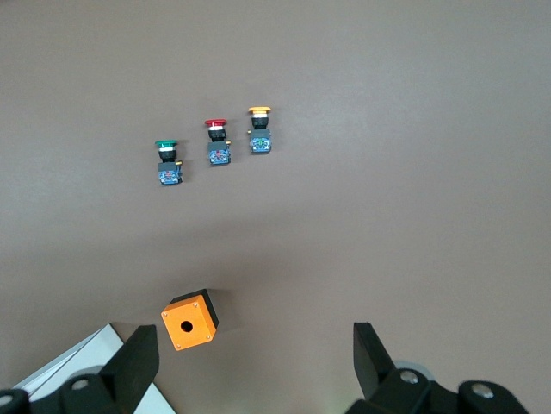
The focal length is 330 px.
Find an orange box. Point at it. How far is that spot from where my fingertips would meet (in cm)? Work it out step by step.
Where the fingertips would meet: pixel (255, 329), depth ≈ 16.4 cm
Orange box: pixel (190, 318), depth ≈ 59.7 cm
Ahead = object depth - fingertip depth = 59.7 - 16.4 = 43.3 cm
Right of the fingertips ≈ -14.5 cm
Down from the fingertips ≈ 13.8 cm
Total distance = sqrt(ahead^2 + right^2 + down^2) = sqrt(43.3^2 + (-14.5)^2 + 13.8^2) = 47.7 cm
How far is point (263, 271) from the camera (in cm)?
64.7
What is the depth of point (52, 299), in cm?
66.5
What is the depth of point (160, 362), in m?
0.681
